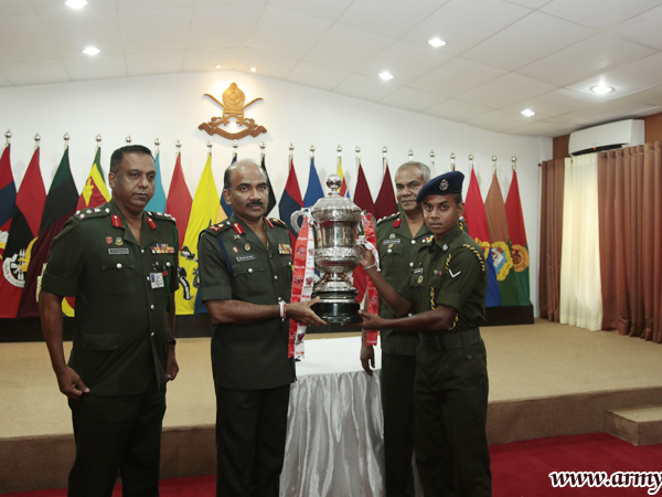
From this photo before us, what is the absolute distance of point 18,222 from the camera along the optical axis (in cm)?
485

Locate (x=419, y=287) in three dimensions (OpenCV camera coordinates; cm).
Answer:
(37, 16, 210)

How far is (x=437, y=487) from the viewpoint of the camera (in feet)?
6.43

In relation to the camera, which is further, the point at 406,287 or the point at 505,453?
the point at 505,453

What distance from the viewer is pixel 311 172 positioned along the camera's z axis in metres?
5.79

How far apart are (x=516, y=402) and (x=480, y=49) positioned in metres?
2.97

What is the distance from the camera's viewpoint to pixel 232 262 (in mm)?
1743

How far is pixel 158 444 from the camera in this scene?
1745 millimetres

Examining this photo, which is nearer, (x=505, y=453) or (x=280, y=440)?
(x=280, y=440)

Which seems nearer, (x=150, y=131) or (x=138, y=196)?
(x=138, y=196)

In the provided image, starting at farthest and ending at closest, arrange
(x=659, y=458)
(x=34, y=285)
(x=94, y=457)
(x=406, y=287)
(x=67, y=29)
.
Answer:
(x=34, y=285)
(x=67, y=29)
(x=659, y=458)
(x=406, y=287)
(x=94, y=457)

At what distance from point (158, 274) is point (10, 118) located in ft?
14.7

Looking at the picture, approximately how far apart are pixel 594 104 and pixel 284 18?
3420 millimetres

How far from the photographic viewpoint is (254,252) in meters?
1.80

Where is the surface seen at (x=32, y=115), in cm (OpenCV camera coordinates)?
(-311, -139, 513)

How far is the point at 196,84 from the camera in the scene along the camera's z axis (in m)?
5.67

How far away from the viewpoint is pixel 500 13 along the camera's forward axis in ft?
12.3

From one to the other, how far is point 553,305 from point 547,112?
8.15ft

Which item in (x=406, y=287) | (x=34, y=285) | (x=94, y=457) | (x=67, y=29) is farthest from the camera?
(x=34, y=285)

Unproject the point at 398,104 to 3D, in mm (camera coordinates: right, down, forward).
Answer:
(830, -1767, 6200)

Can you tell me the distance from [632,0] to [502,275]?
3.60m

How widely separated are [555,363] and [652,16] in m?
2.64

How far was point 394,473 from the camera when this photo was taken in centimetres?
211
